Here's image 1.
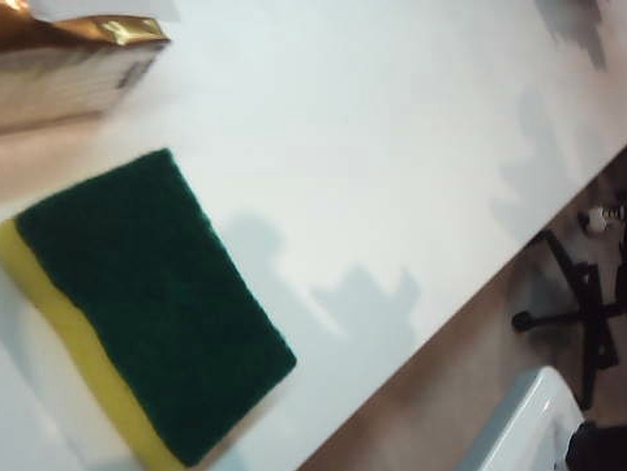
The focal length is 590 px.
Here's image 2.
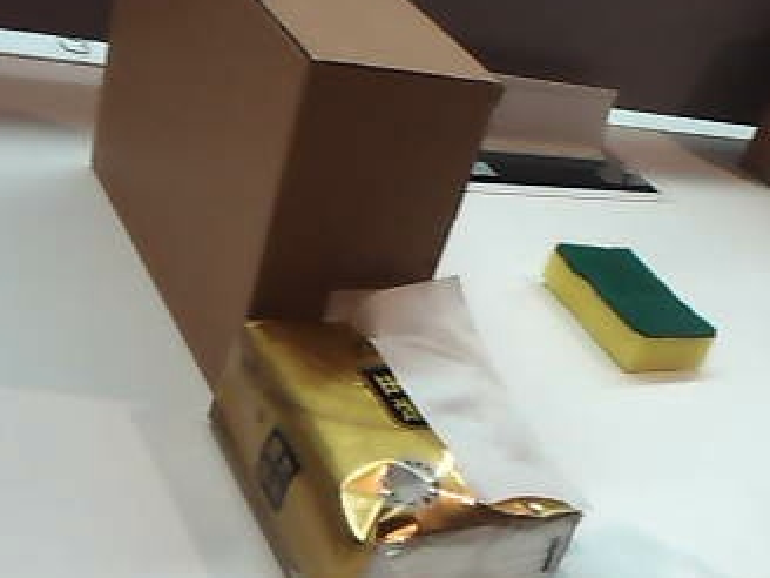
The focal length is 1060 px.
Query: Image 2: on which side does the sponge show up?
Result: right
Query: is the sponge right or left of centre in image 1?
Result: left
